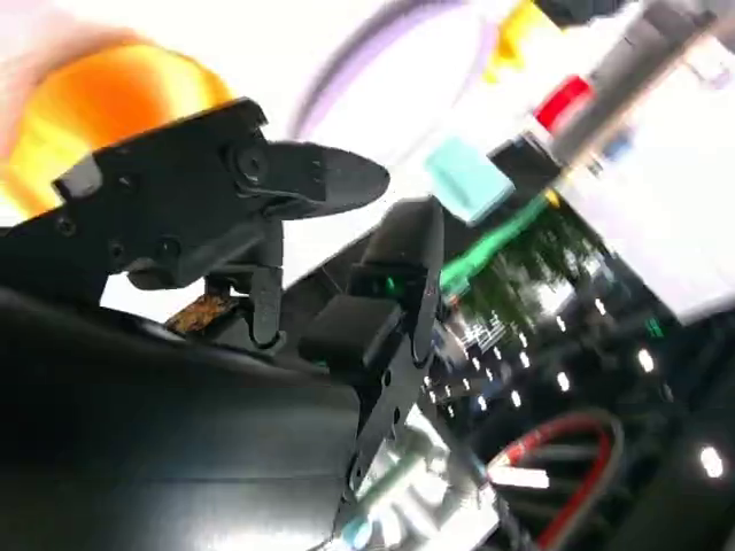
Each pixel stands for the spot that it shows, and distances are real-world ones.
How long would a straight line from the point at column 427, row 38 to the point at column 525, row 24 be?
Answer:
13.1 centimeters
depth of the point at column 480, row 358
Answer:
461.4 centimeters
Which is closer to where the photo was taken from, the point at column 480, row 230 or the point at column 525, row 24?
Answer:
the point at column 525, row 24
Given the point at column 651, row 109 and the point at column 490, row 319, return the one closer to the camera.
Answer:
the point at column 651, row 109
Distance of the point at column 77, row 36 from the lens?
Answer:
15.8 centimeters
